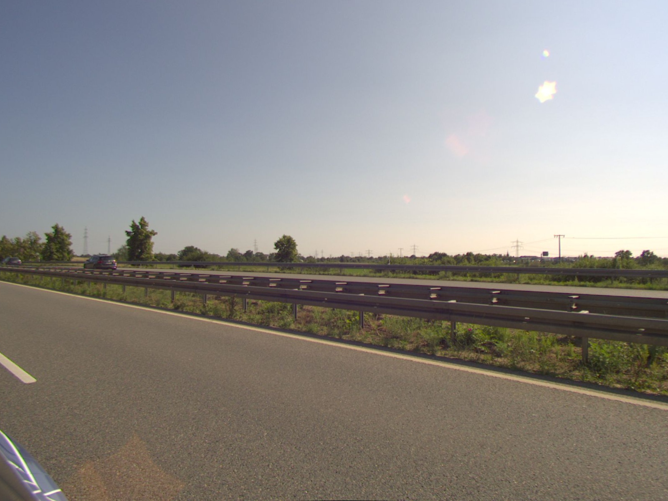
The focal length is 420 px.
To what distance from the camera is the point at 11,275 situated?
30.0m

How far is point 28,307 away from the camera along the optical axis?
1294 centimetres

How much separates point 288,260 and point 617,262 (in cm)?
2579

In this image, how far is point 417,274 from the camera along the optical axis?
2876cm

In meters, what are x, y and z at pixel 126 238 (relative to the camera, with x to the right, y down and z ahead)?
(-28.62, -1.67, 58.56)

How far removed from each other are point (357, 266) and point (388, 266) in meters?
4.41

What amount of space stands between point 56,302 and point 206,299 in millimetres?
5167

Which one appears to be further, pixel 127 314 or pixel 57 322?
pixel 127 314

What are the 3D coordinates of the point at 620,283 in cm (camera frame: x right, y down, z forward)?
(1237, 139, 1754)

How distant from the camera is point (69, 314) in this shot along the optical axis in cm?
1124

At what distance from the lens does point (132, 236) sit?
58.9 metres

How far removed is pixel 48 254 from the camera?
76.4 meters

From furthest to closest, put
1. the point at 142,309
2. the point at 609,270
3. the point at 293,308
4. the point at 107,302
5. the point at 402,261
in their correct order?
the point at 402,261
the point at 609,270
the point at 107,302
the point at 142,309
the point at 293,308

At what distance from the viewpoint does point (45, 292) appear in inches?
744

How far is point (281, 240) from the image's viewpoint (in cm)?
3913

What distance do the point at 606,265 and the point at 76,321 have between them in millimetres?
23502

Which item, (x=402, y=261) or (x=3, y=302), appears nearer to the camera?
(x=3, y=302)

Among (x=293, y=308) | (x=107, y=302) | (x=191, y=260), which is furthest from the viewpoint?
(x=191, y=260)

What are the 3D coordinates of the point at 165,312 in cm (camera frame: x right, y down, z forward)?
(-455, 164, 1148)

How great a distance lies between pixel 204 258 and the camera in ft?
155

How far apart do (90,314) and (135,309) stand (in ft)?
4.14

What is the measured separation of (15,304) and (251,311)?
8442mm

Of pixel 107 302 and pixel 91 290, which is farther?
pixel 91 290
